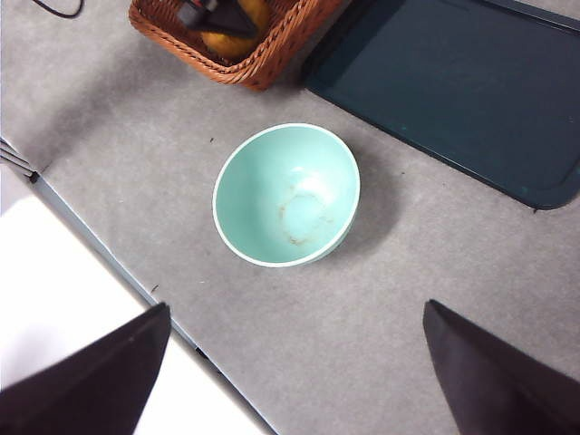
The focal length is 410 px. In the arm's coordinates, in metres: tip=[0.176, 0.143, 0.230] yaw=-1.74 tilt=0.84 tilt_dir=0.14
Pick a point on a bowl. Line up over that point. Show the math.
Bowl: pixel (273, 182)
Going straight down, the gripper lands at: (385, 364)
Error right in the picture ≈ -0.084 m
Error up in the picture ≈ 0.152 m
Picture right, in the arm's axes = (cos(yaw), sin(yaw)) = (cos(-1.74), sin(-1.74)) = (-0.168, -0.986)
Picture up, in the arm's axes = (-sin(yaw), cos(yaw)) = (0.986, -0.168)
Move = error right × picture right + error up × picture up = -0.084 × (-0.168, -0.986) + 0.152 × (0.986, -0.168) = (0.164, 0.057) m
Goal = tip + move = (0.176, 0.143) + (0.164, 0.057) = (0.340, 0.200) m
Distance to move = √(0.164² + 0.057²) = 0.174 m
Lined up to begin with (within 0.02 m)? 0.174 ≥ 0.02, so no
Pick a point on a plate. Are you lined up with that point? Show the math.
Plate: pixel (454, 91)
Going straight down, the gripper lands at: (385, 364)
Error right in the picture ≈ 0.078 m
Error up in the picture ≈ 0.223 m
Picture right, in the arm's axes = (cos(yaw), sin(yaw)) = (cos(-1.74), sin(-1.74)) = (-0.168, -0.986)
Picture up, in the arm's axes = (-sin(yaw), cos(yaw)) = (0.986, -0.168)
Move = error right × picture right + error up × picture up = 0.078 × (-0.168, -0.986) + 0.223 × (0.986, -0.168) = (0.207, -0.114) m
Goal = tip + move = (0.176, 0.143) + (0.207, -0.114) = (0.383, 0.029) m
Distance to move = √(0.207² + (-0.114)²) = 0.236 m
Lined up (within 0.02 m)? 0.236 ≥ 0.02, so no
